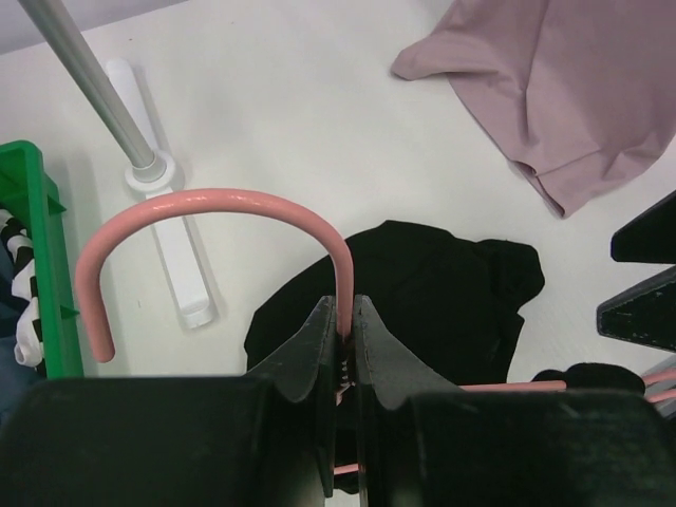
At which pixel can you see the tabletop, and how far away, in centimetres? If it isn't there, say "N/A".
Answer: (317,106), 52.0 centimeters
